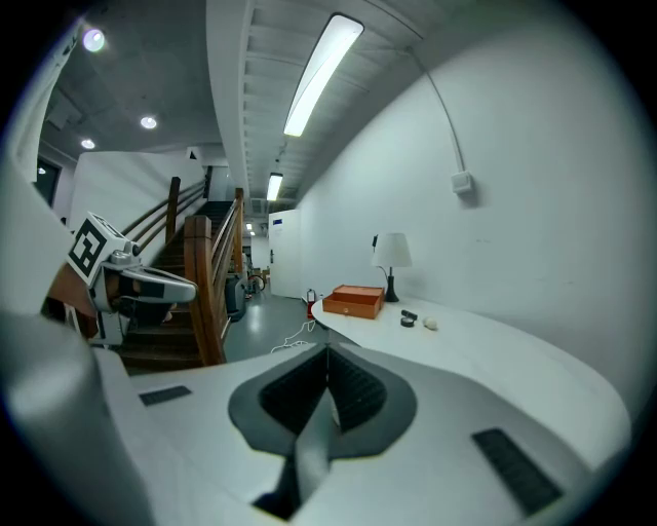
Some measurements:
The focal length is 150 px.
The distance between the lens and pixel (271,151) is 1.99 m.
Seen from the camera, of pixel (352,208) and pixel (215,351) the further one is pixel (352,208).
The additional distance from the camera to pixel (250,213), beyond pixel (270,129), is 2.83 m.
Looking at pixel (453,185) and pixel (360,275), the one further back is pixel (360,275).
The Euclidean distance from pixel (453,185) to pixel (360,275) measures 0.95 m.
